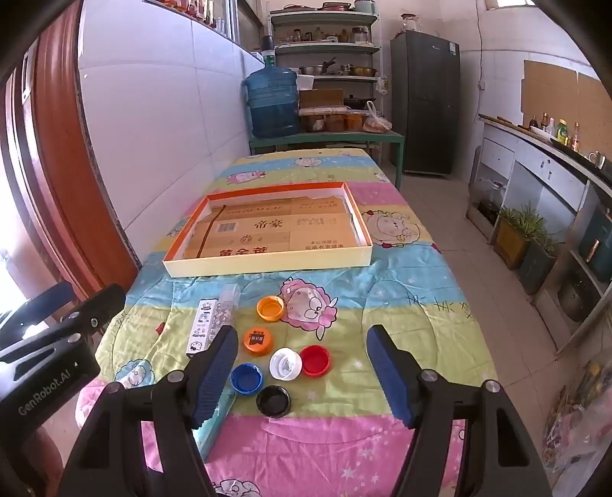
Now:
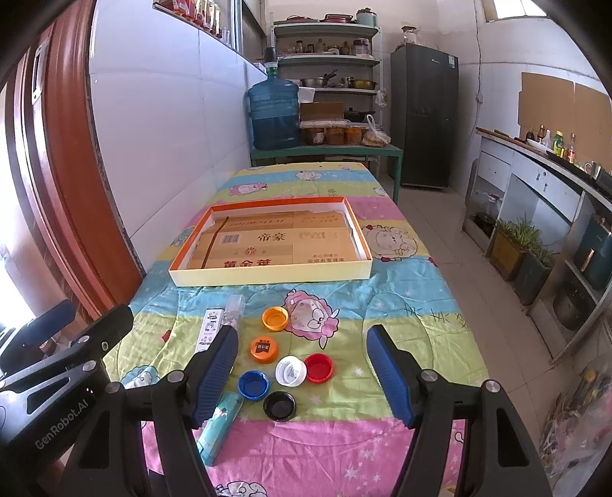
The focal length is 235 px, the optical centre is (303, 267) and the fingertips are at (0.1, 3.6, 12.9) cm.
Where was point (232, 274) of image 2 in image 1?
[227, 263]
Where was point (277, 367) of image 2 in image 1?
[272, 360]
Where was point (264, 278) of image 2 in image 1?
[260, 266]
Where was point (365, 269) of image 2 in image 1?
[366, 255]
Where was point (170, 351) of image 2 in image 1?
[163, 344]
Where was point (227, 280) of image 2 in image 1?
[222, 269]
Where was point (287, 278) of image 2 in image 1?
[284, 266]
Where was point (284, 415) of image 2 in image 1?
[279, 411]
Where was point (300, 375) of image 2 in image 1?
[295, 368]
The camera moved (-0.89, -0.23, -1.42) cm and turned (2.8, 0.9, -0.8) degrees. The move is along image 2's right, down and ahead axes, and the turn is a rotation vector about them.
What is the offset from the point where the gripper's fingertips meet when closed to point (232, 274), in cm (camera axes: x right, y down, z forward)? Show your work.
In image 1: (227, 263)
Lens distortion: small
With the camera's turn undone = (227, 263) rotated by (-2.8, -0.9, 0.8) degrees = (223, 273)
Disparity in x = 223 − 232 = -9 px, too small to triangulate
Estimated depth ≈ 32.1 cm
Right of the camera ≈ -10.0 cm
Down from the camera ≈ 1.0 cm
Offset = (right, down, depth) − fingertips = (-10.0, 1.0, 32.1) − (0.1, 3.6, 12.9) = (-10.1, -2.6, 19.2) cm
Is that point where the fingertips would close? no
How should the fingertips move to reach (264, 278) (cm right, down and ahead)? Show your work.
In image 1: (260, 266)
Lens distortion: small
With the camera's turn undone = (260, 266) rotated by (-2.8, -0.9, 0.8) degrees = (256, 277)
Disparity in x = 256 − 264 = -8 px, too small to triangulate
Estimated depth ≈ 32.5 cm
Right of the camera = (x − centre x) × depth ÷ focal length = (264 − 303) × 32.5 ÷ 235 = -5.4 cm
Down from the camera = (y − centre y) × depth ÷ focal length = (278 − 267) × 32.5 ÷ 235 = 1.5 cm
Offset = (right, down, depth) − fingertips = (-5.4, 1.5, 32.5) − (0.1, 3.6, 12.9) = (-5.5, -2.1, 19.6) cm
Is that point where the fingertips would close? no
